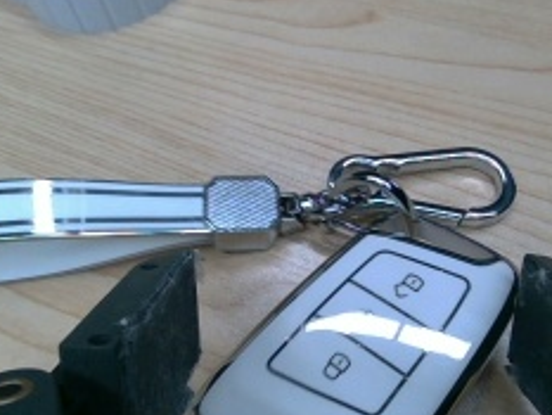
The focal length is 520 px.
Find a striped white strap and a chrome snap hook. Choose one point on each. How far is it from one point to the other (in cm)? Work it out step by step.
Striped white strap: pixel (13, 228), depth ≈ 11.5 cm
Chrome snap hook: pixel (470, 157), depth ≈ 13.3 cm
Difference across the image ≈ 11.0 cm
Depth difference = 13.3 - 11.5 = 1.8 cm
Distance = √(difference across the image² + depth difference²) = √(11.0² + 1.8²) = 11.1 cm
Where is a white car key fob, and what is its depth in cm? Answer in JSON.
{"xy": [323, 406], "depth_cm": 9.3}
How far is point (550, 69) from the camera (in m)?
0.147
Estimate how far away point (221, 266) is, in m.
0.126
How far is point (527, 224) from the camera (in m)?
0.125
